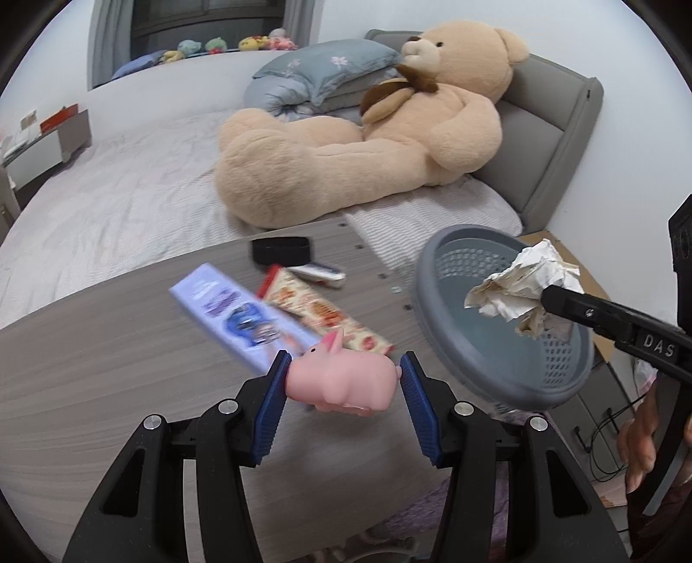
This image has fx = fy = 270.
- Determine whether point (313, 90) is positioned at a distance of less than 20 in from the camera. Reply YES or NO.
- NO
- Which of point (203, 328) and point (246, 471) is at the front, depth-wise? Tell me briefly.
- Point (246, 471), by the look of it.
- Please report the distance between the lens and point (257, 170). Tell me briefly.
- About 13.4 in.
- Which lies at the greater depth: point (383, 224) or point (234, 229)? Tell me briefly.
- Point (383, 224) is the farther one.
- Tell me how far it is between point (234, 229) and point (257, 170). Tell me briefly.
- They're about 6.2 in apart.
